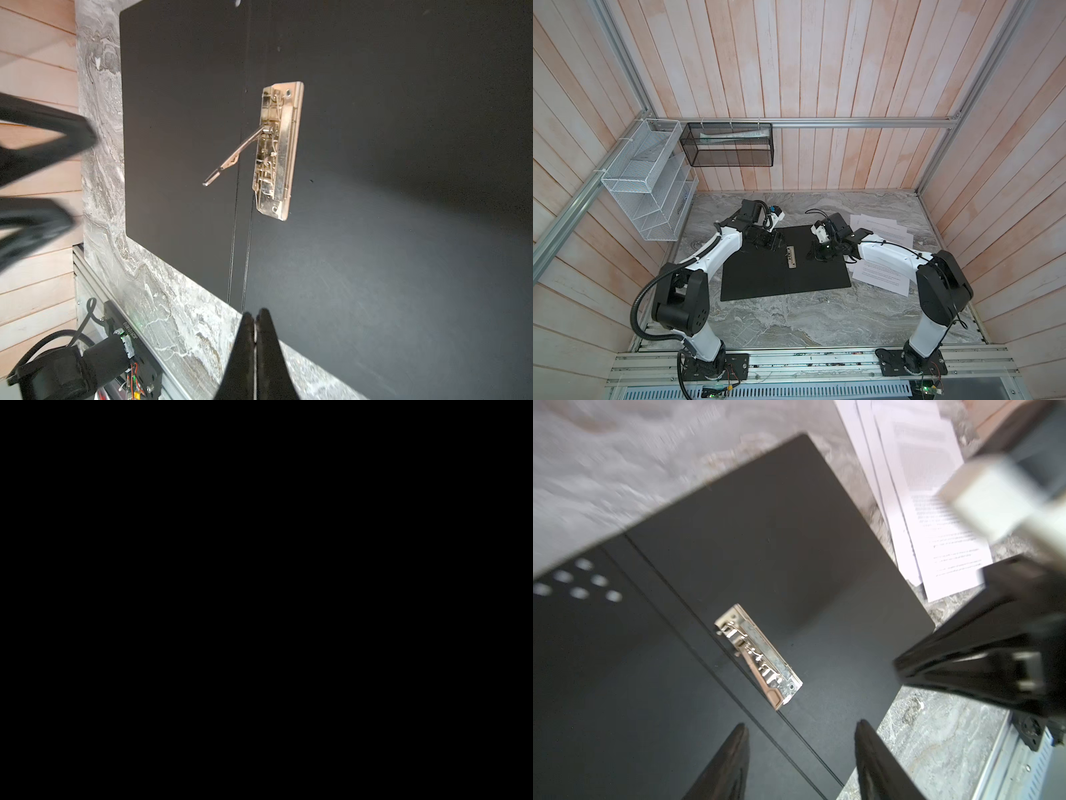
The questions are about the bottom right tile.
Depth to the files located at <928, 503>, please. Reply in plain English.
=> Somewhere near 370 mm.
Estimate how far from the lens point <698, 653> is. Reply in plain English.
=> It's about 196 mm away.
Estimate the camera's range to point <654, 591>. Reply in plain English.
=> The camera is 191 mm from point <654, 591>.
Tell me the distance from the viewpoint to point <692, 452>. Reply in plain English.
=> About 228 mm.
